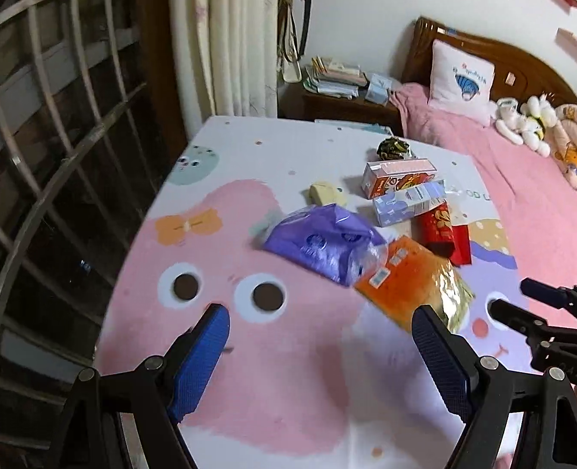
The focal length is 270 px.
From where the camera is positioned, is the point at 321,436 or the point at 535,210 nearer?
the point at 321,436

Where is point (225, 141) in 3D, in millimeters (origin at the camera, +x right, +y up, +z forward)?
(-134, 195, 523)

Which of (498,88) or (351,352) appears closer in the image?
(351,352)

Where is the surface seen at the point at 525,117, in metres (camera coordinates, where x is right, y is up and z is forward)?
(1.435, 0.754, 1.019)

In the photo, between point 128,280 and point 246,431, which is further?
point 128,280

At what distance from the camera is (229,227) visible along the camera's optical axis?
38.2cm

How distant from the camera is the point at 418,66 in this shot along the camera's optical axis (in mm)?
1145

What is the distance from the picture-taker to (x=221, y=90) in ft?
2.289

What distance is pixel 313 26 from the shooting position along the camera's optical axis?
113.3 cm

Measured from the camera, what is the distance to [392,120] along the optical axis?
114.1 centimetres

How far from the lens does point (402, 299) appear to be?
0.308m

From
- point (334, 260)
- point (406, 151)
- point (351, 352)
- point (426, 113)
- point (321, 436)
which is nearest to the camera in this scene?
point (321, 436)

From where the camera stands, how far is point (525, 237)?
23.47 inches

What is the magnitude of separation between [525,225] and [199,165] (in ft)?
3.240

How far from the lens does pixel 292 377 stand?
25.5 cm

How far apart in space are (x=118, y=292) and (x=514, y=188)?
4.018ft

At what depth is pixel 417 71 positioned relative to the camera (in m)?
1.172

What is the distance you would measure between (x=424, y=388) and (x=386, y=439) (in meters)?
0.076

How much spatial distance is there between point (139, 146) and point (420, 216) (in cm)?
82.2

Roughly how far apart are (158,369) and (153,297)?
278mm

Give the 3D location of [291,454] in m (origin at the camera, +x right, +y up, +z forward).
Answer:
(-0.004, -0.224, 0.202)

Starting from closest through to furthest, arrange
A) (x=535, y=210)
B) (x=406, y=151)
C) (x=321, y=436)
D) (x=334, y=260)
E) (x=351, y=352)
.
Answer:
(x=321, y=436) < (x=351, y=352) < (x=334, y=260) < (x=406, y=151) < (x=535, y=210)

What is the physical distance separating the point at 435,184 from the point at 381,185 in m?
0.092
